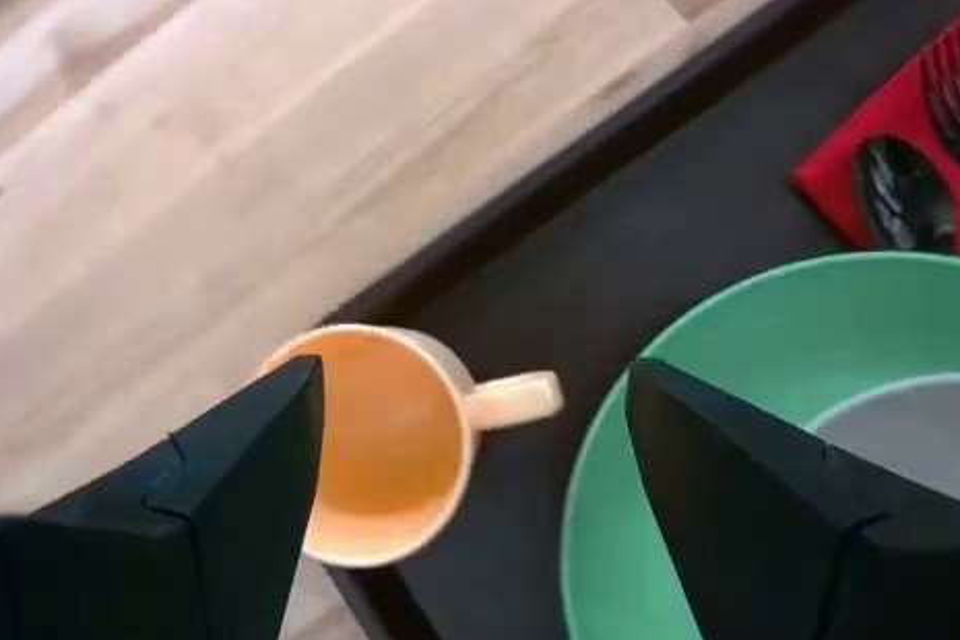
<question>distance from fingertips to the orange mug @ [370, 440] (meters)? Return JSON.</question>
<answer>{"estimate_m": 0.158}</answer>
